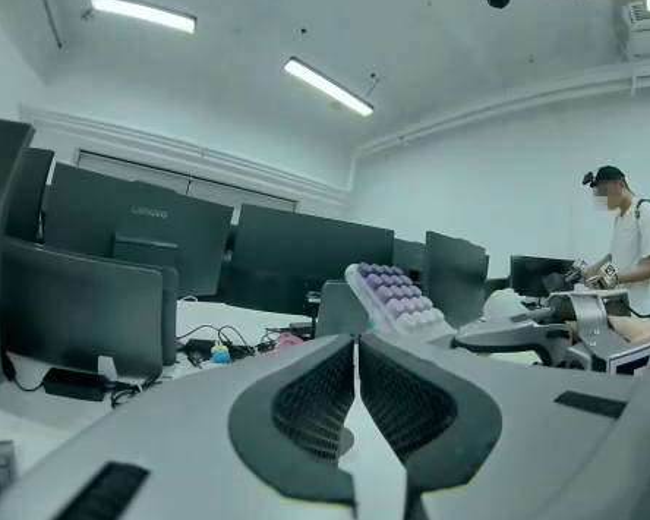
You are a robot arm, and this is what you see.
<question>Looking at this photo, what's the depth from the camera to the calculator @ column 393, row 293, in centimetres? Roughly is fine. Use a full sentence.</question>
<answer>The distance from the camera to the calculator @ column 393, row 293 is 23cm.</answer>
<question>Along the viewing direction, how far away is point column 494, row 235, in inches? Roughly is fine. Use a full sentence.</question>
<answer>The z-distance from the camera to point column 494, row 235 is 75in.</answer>
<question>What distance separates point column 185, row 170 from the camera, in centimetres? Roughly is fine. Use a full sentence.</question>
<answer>The depth of point column 185, row 170 is 259cm.</answer>
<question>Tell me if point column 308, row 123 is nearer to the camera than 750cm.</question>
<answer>Yes</answer>
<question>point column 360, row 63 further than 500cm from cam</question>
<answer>No</answer>
